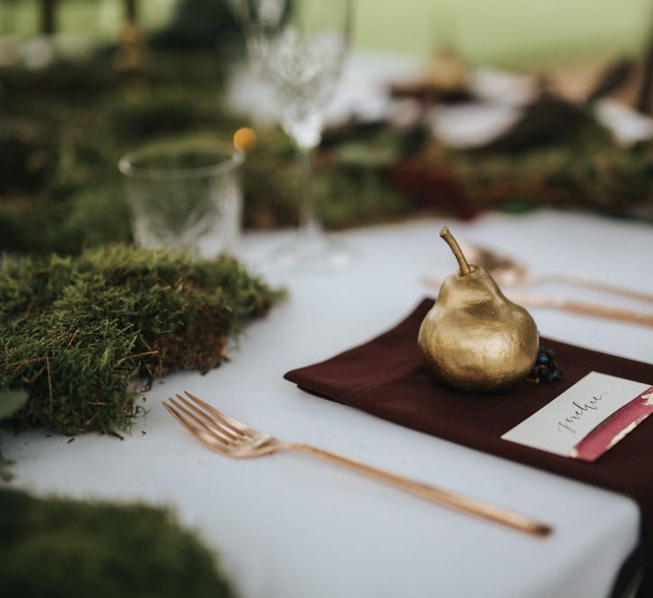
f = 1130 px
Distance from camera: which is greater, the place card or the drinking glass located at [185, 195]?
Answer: the drinking glass
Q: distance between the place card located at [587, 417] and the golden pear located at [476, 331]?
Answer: 7.1 cm
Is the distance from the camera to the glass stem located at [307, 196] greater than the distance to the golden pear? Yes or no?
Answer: yes
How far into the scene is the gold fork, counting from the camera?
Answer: 57.5 cm
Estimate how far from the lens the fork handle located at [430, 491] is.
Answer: 52.5 cm
